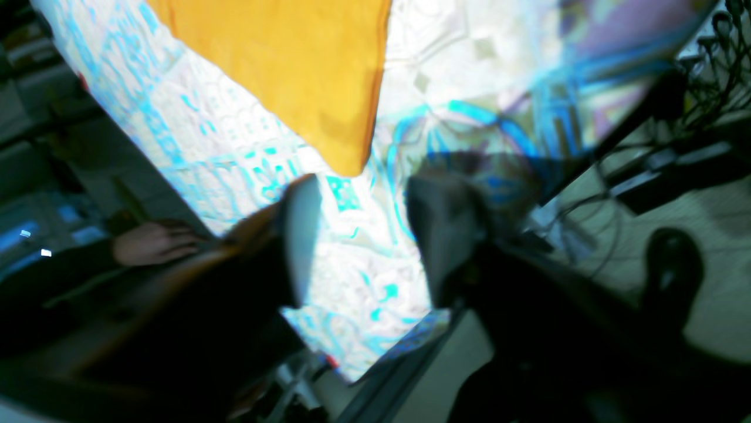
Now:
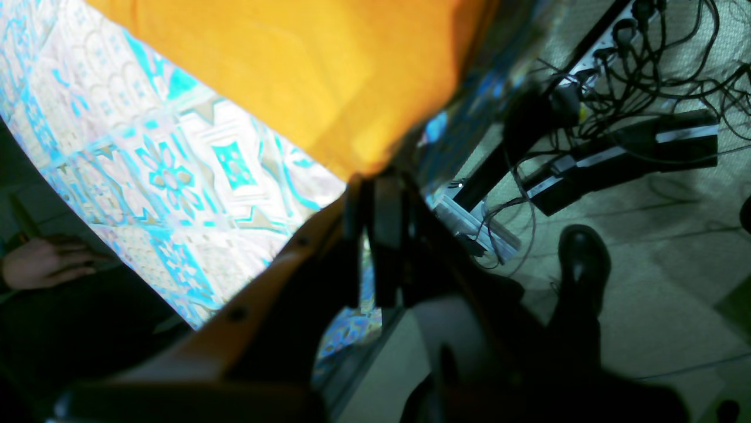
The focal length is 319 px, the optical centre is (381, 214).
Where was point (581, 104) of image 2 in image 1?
[686, 92]
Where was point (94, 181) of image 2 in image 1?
[212, 186]
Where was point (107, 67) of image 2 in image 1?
[237, 102]
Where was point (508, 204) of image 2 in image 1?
[587, 201]
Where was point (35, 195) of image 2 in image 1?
[143, 178]
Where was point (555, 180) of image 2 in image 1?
[649, 176]
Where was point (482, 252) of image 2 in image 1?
[552, 250]
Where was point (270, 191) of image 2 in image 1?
[376, 218]
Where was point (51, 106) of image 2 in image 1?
[178, 123]
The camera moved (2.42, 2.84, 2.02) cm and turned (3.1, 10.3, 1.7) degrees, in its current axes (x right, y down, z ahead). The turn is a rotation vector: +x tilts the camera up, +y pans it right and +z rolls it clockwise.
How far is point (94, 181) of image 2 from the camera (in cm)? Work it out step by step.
Same point in image 1: (212, 186)
Lens distortion: small
With the camera's turn undone = (212, 186) rotated by (-3.1, -10.3, -1.7) degrees = (130, 208)
Disparity in x = 130 - 94 = 36 px
Pixels from centre = 130 - 381 = -251 px
Depth = (focal length * move right - pixels from centre * move ahead) / disparity = (319 * 2.42 - (-251) * 2.02) / 36 = (771.98 - (-507.02)) / 36 = 1279 / 36 = 35.5 cm
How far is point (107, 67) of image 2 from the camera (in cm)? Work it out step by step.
Same point in image 1: (237, 102)
Lens distortion: small
With the camera's turn undone = (237, 102) rotated by (-3.1, -10.3, -1.7) degrees = (161, 116)
Disparity in x = 161 - 107 = 54 px
Pixels from centre = 161 - 381 = -220 px
Depth = (focal length * move right - pixels from centre * move ahead) / disparity = (319 * 2.42 - (-220) * 2.02) / 54 = (771.98 - (-444.4)) / 54 = 1216.38 / 54 = 22.5 cm
